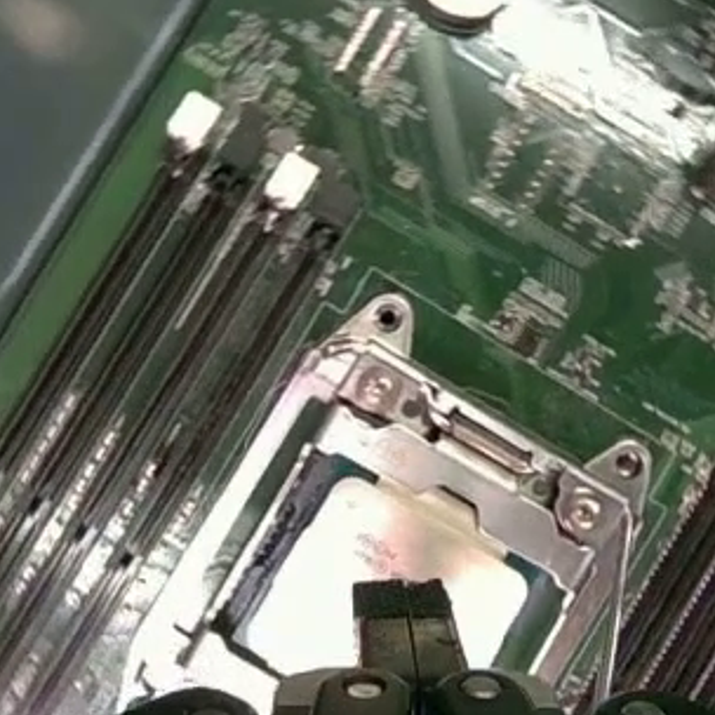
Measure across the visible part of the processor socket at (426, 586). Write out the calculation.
Real span ≈ 8.3 cm
Endpoints: (229, 484), (607, 680)
Span in pixels = √((607 − 229)² + (680 − 484)²) = 426 px
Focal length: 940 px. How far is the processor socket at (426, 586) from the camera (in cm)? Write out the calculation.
Distance from the camera = focal length × real span ÷ span in pixels = 940 × 8.3 ÷ 426 = 18.3 cm
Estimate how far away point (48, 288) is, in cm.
18.1
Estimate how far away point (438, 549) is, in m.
0.18
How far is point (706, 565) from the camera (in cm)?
18.1
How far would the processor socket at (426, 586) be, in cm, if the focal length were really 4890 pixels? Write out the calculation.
Distance from the camera = focal length × real span ÷ span in pixels = 4890 × 8.3 ÷ 426 = 95.3 cm
